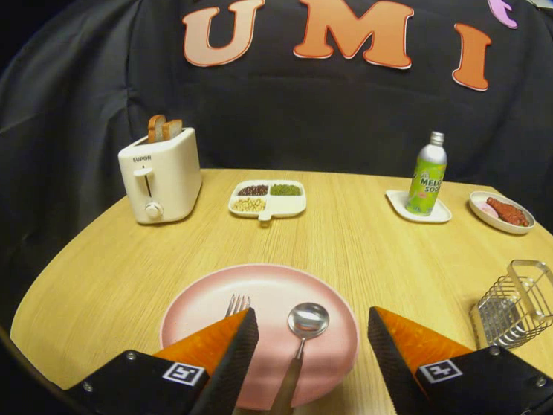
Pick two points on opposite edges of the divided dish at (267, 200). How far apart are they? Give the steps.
Physical size ≈ 16.1 cm
Edges: (228, 201), (305, 198)
Size in the image = √((305 − 228)² + (201 − 198)²) = 77 px
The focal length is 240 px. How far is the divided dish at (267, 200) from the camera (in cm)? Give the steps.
Distance from the camera = focal length × physical size ÷ size in the image = 240 × 16.1 ÷ 77 = 50.2 cm
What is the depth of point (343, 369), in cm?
17.9
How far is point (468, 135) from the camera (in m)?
0.692
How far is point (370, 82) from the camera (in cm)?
62.6
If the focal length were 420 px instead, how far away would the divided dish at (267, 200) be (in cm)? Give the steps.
Distance from the camera = focal length × physical size ÷ size in the image = 420 × 16.1 ÷ 77 = 87.8 cm
